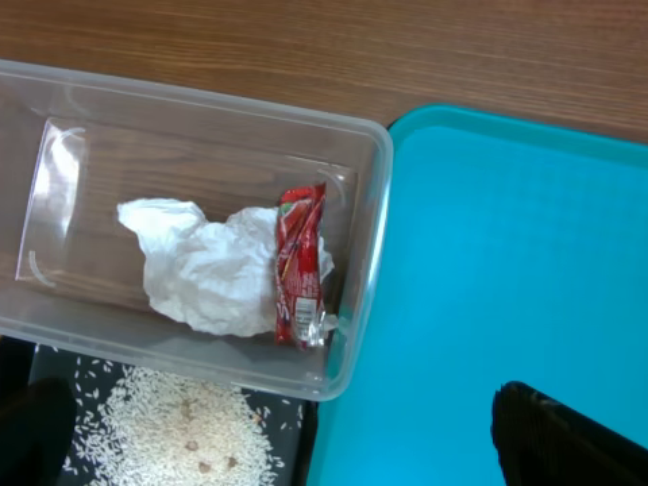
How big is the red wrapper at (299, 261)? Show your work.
True size ≈ 12.8 cm
Opposite edges: (299, 346), (300, 188)
Size in the image = √((300 - 299)² + (346 - 188)²) = 158 px
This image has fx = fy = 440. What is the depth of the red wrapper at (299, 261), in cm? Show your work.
Distance = focal length × true size / size in the image = 440 × 12.8 / 158 = 35.6 cm
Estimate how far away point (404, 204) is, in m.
0.377
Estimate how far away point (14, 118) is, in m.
0.363
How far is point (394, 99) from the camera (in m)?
0.381
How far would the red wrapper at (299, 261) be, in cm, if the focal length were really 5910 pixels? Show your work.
Distance = focal length × true size / size in the image = 5910 × 12.8 / 158 = 478.8 cm
